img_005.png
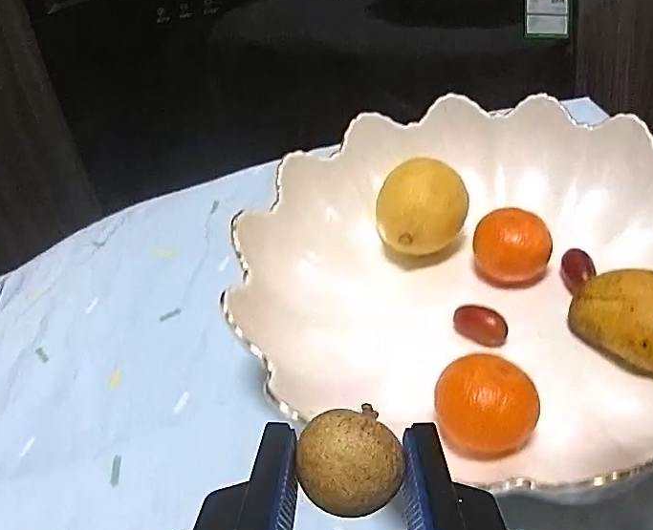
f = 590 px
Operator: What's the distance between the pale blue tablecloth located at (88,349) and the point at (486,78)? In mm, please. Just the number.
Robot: 446
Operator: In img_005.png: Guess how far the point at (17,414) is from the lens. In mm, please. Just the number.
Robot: 304
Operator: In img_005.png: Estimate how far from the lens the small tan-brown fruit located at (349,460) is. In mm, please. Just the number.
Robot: 105
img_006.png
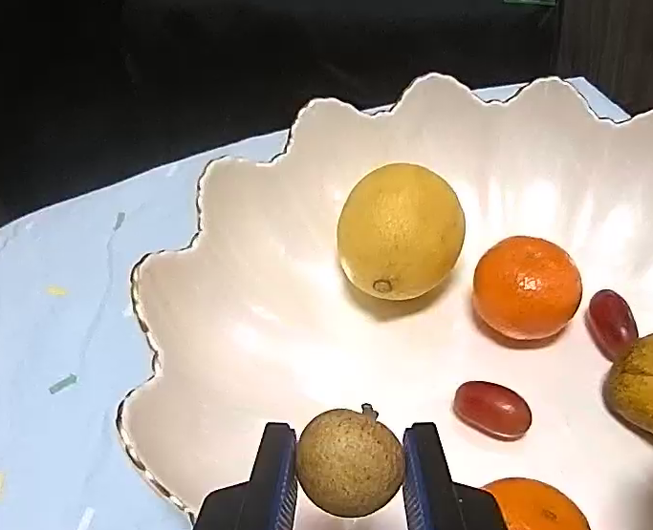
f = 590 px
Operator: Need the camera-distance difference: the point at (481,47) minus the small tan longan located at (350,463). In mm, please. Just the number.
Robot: 353
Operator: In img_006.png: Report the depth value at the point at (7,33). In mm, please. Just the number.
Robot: 457
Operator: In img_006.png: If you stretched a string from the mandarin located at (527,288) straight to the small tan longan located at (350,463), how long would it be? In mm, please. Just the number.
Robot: 140
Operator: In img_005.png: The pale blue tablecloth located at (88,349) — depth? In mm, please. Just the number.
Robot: 341
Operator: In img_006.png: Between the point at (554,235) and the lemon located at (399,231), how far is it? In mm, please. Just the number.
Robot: 94
